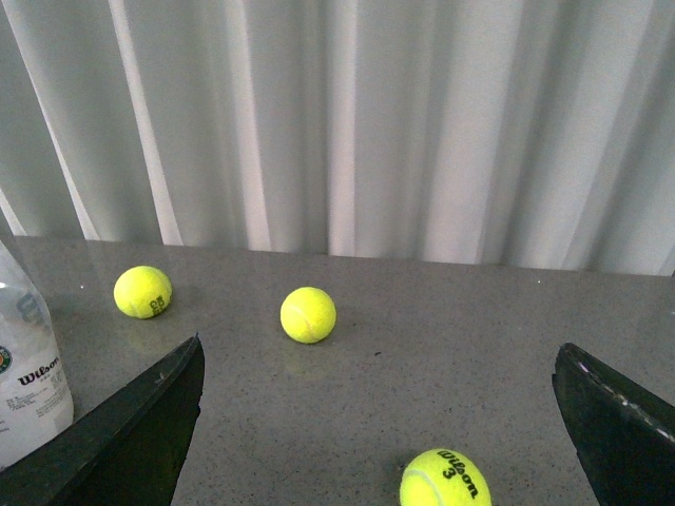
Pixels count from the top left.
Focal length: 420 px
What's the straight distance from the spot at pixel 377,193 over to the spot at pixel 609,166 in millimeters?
341 millimetres.
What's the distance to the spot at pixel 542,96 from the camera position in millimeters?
592 millimetres.
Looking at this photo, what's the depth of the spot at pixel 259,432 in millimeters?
409 millimetres.
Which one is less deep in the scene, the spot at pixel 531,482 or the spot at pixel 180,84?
The spot at pixel 531,482.
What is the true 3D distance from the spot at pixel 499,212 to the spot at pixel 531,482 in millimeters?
429 millimetres.
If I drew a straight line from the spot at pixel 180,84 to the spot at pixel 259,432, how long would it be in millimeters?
489 millimetres.
